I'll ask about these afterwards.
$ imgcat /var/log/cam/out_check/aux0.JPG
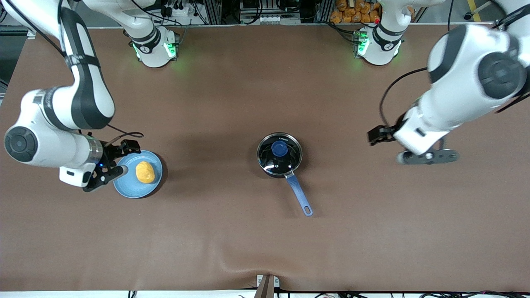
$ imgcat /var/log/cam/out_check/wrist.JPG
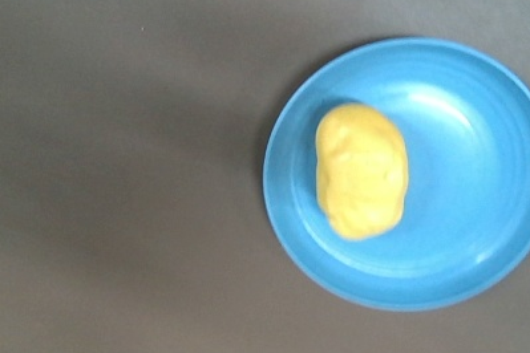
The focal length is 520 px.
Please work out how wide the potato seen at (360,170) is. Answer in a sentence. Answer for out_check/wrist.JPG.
Measured across, the potato seen at (360,170) comes to 58mm.
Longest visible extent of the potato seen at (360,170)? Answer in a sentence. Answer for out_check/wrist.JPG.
The estimate for the length of the potato seen at (360,170) is 88mm.
